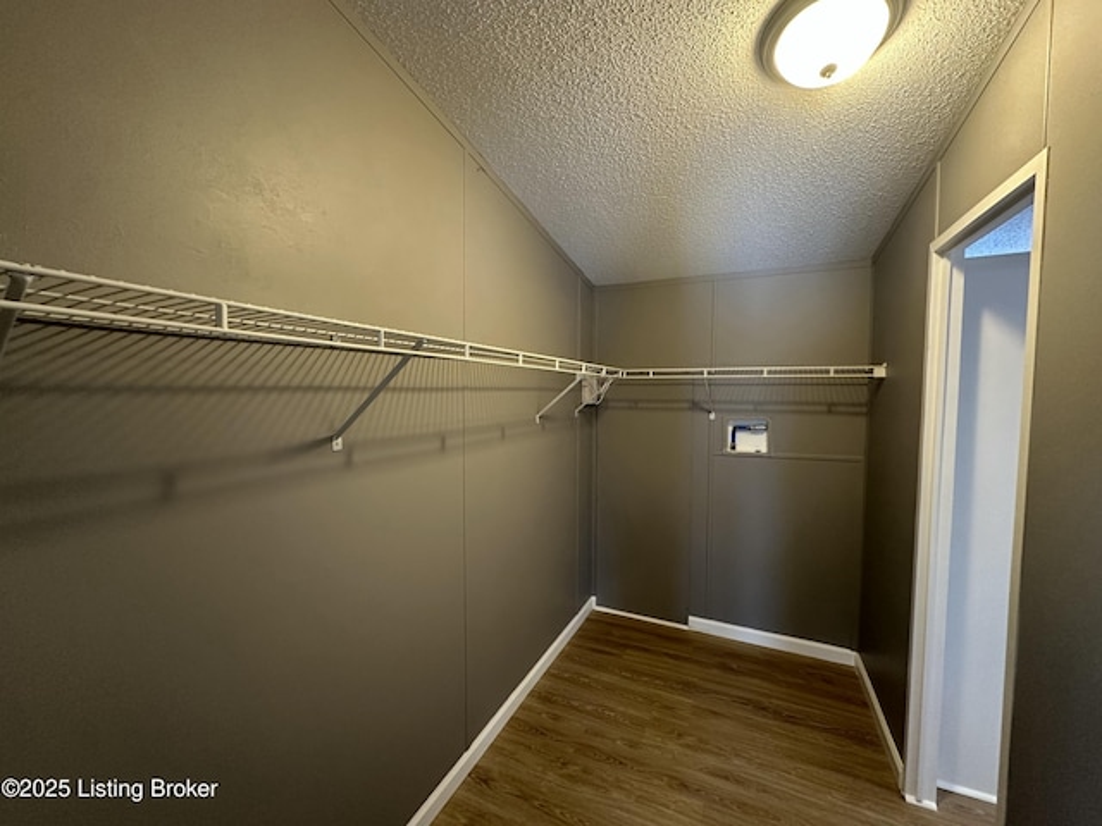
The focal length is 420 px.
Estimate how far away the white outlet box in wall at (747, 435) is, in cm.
253.5
